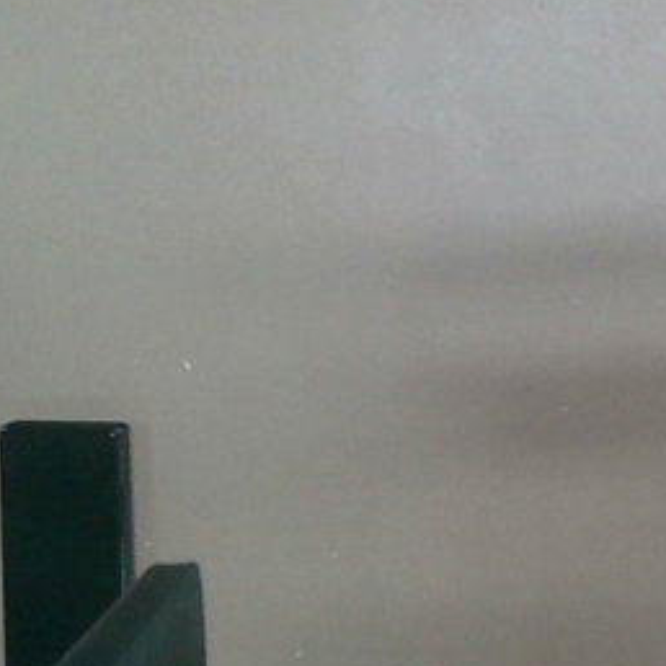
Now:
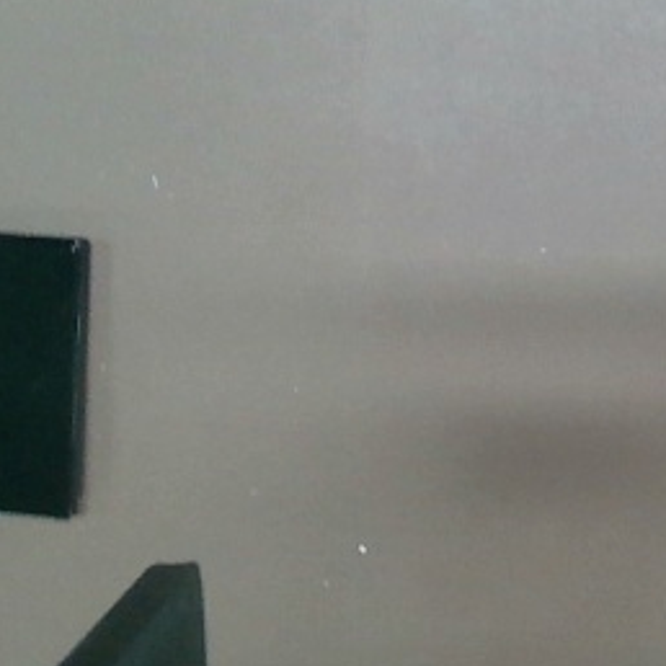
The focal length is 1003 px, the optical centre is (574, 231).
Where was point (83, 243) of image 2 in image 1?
[123, 427]
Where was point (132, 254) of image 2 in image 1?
[171, 435]
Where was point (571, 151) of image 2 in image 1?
[587, 314]
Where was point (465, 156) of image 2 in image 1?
[485, 325]
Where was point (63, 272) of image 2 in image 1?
[105, 454]
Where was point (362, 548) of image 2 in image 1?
out of view
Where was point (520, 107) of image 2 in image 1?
[534, 275]
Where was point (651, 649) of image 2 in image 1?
out of view
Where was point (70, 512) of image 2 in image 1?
out of view
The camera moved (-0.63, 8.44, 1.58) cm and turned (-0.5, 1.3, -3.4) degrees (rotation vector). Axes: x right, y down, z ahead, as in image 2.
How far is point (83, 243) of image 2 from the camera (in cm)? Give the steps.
Match in image 1: (123, 427)
Lens distortion: small
With the camera's turn undone = (123, 427) rotated by (0.5, -1.3, 3.4) degrees = (85, 392)
Shift in y = 392 - 243 = 149 px
Pixels from centre = 392 - 231 = 161 px
Depth = (focal length * move down - pixels from centre * move ahead) / shift = (1003 * 8.44 - 161 * 1.58) / 149 = (8465.32 - 254.38) / 149 = 8210.94 / 149 = 55.1 cm
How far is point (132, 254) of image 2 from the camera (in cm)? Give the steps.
Match in image 1: (171, 435)
Lens distortion: small
With the camera's turn undone = (171, 435) rotated by (0.5, -1.3, 3.4) degrees = (134, 403)
Shift in y = 403 - 254 = 149 px
Pixels from centre = 403 - 231 = 172 px
Depth = (focal length * move down - pixels from centre * move ahead) / shift = (1003 * 8.44 - 172 * 1.58) / 149 = (8465.32 - 271.76) / 149 = 8193.56 / 149 = 55.0 cm
